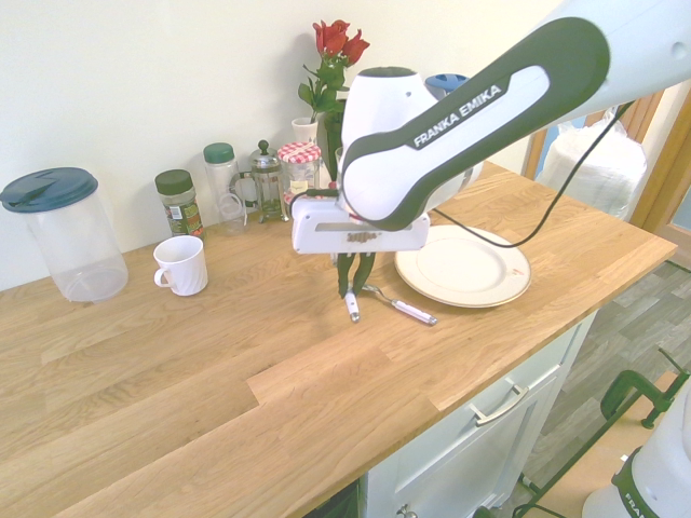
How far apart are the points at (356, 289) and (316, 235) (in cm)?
13.3
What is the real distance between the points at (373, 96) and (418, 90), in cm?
5.0
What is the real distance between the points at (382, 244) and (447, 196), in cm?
18.3
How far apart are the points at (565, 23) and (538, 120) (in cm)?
6.3
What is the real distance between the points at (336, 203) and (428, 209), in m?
0.173
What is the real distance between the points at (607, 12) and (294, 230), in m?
0.406
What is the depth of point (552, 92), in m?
0.295
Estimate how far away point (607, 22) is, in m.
0.279
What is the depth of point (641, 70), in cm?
28.7
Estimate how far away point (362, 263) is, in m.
0.644
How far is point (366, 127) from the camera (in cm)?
48.3
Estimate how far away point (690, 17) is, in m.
0.263
